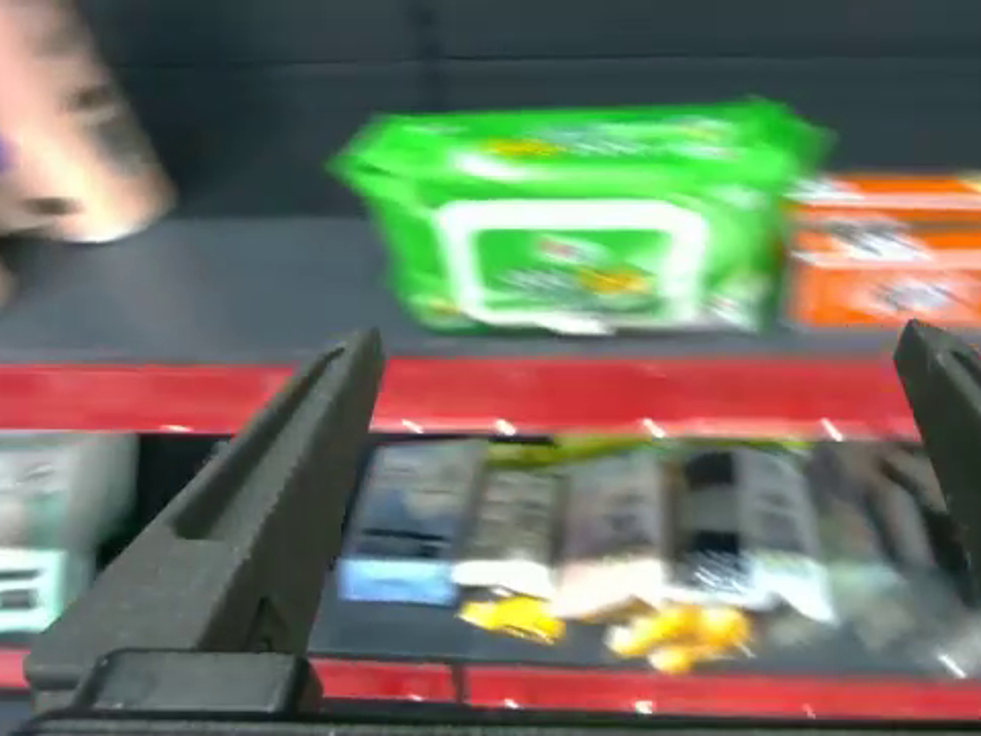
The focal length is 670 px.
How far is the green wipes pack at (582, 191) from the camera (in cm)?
35.0
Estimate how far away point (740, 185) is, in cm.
30.8
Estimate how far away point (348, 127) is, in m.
0.549
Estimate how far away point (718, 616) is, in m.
0.728
